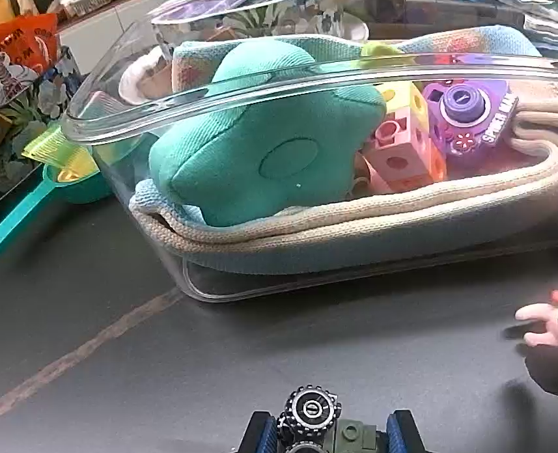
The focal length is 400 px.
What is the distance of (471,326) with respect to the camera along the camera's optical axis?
0.457ft

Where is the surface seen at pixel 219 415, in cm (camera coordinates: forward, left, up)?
(13.5, 2.4, -6.8)

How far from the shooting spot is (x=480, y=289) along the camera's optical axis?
0.489ft

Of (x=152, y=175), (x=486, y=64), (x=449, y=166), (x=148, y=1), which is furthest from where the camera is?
(x=148, y=1)

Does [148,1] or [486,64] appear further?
[148,1]

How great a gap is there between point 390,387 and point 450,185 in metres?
0.076

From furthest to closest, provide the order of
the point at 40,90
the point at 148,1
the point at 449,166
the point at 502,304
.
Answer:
1. the point at 148,1
2. the point at 40,90
3. the point at 449,166
4. the point at 502,304

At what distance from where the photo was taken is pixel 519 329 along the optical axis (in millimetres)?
133

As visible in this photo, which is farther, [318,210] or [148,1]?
[148,1]

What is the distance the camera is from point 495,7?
0.253 m

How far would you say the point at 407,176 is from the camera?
0.491 feet

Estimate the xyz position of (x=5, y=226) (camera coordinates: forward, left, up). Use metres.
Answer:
(0.211, 0.172, 0.011)

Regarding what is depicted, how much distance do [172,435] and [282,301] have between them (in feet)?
0.228

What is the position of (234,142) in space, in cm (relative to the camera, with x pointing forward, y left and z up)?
(11.6, 1.3, 2.5)

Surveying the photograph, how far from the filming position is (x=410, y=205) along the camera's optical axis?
0.445 ft

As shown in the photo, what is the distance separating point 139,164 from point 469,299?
0.433 ft

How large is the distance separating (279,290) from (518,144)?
0.419 feet

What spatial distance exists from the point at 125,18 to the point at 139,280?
1.230m

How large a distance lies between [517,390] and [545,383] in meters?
0.022

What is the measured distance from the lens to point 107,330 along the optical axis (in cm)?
17.2

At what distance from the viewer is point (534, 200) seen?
12.9 cm

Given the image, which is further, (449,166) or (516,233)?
(449,166)

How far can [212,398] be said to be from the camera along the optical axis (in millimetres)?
140
